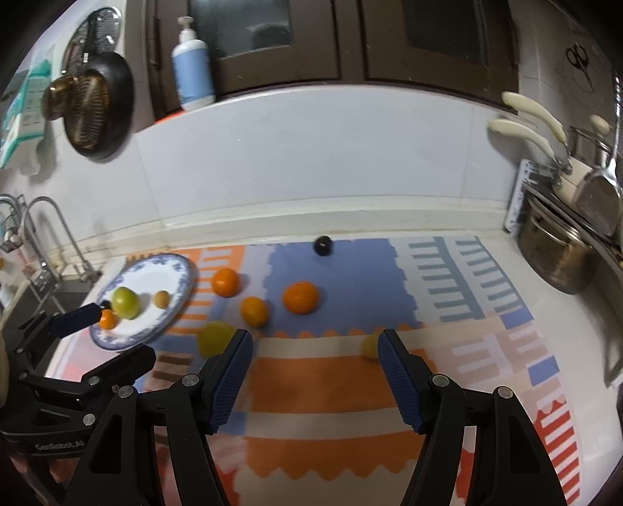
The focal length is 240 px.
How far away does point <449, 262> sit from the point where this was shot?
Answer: 32.9 cm
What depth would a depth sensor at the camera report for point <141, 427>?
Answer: 4.5 cm
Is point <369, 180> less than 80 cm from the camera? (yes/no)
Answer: yes
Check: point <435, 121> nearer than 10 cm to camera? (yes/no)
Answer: no
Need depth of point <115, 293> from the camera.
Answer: 26.1 cm
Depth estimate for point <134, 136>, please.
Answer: 28.9 cm
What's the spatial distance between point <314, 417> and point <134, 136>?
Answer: 49.9 cm
